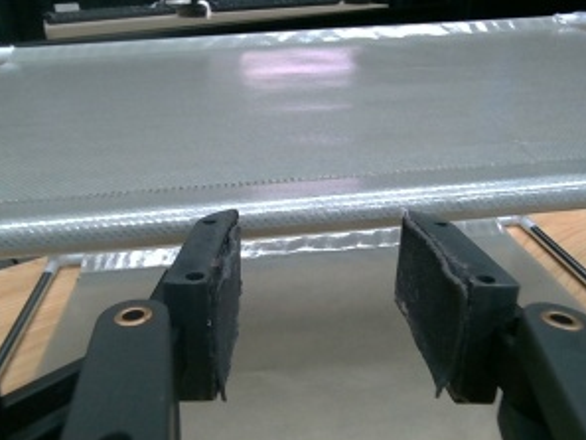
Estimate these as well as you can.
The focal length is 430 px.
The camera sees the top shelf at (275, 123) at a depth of 212 mm.
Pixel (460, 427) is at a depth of 266 mm.
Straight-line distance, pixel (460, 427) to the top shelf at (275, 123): 215 mm.
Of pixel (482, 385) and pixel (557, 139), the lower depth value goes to pixel (482, 385).
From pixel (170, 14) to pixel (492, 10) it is 949 mm.
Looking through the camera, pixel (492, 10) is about 1295 mm away.
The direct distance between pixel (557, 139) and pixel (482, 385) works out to 145 mm.
